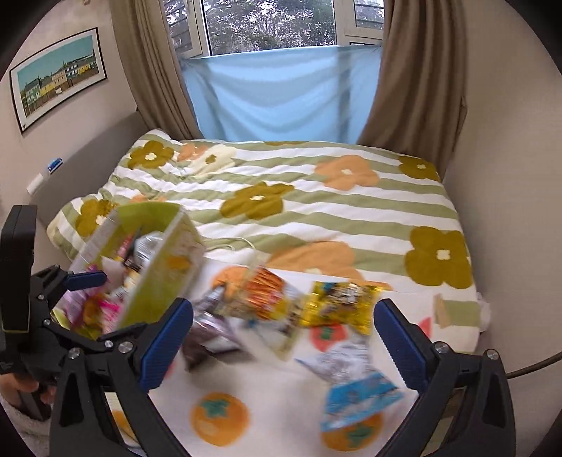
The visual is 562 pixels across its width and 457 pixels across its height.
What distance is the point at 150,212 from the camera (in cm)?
43.5

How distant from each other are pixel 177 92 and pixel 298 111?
0.922 metres

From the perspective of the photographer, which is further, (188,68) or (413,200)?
(188,68)

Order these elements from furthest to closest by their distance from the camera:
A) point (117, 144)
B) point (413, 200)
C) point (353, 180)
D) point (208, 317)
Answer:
1. point (117, 144)
2. point (353, 180)
3. point (413, 200)
4. point (208, 317)

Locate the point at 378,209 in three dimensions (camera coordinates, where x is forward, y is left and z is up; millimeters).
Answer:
(765, -375, 115)

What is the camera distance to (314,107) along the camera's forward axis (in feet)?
4.207

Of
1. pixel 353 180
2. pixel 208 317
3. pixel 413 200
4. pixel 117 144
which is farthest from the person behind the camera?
pixel 117 144

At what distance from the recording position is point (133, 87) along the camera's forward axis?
3.604ft

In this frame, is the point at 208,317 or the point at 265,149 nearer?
the point at 208,317

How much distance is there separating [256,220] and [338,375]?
632 millimetres

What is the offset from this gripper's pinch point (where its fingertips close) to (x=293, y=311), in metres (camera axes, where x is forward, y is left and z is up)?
(0.195, -0.018, -0.075)

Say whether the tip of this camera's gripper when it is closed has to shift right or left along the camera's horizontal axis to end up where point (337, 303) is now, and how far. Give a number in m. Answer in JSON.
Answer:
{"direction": "right", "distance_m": 0.084}

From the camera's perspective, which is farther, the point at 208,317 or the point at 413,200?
the point at 413,200

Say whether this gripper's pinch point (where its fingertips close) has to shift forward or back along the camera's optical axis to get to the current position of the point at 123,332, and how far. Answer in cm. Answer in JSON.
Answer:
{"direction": "back", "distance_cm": 5.5}

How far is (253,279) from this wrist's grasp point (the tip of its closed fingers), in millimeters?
198

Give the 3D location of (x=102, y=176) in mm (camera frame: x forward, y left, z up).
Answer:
(1023, 1192, 419)

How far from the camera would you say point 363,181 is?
0.886 m

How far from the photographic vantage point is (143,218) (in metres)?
0.441

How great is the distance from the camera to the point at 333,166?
977 millimetres

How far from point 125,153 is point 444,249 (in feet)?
6.335

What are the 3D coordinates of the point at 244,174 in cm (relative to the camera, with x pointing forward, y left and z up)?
(102.3, 17.9, 32.0)

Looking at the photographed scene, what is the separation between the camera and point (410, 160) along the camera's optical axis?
3.220ft

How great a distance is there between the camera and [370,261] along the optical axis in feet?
2.053

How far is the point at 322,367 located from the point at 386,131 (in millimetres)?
1324

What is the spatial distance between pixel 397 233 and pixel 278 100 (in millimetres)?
1215

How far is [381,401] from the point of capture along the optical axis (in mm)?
196

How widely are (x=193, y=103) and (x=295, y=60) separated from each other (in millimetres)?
863
